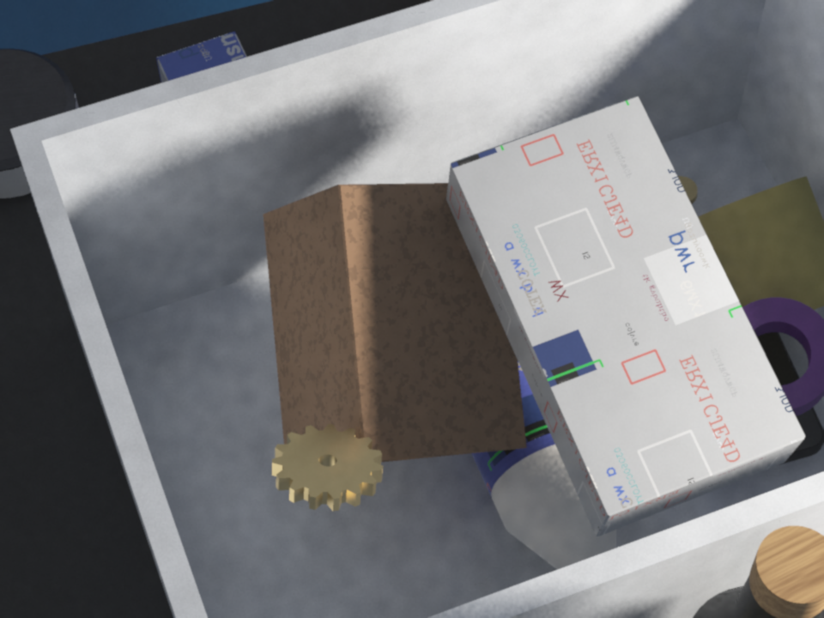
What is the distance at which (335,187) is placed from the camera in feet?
2.679

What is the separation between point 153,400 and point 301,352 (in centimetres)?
12.8

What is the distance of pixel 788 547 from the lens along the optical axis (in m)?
0.657

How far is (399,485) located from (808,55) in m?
0.300

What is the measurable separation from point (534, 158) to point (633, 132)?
0.046 meters

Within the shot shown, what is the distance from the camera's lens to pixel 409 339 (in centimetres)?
82.2

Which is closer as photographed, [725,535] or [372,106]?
[725,535]

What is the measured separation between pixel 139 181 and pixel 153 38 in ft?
0.723

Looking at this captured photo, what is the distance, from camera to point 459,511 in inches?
36.03

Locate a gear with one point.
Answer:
(327,467)

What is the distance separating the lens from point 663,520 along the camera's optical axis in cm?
91.2

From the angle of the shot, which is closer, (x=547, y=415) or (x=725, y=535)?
(x=725, y=535)

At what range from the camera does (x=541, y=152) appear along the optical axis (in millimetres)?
805

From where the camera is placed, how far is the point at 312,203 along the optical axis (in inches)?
32.99

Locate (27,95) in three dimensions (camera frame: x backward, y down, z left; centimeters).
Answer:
(-101.2, -11.8, 21.3)

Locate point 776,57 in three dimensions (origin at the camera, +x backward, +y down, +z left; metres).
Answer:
(-0.962, -0.133, -0.192)

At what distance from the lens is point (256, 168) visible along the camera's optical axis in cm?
90.8
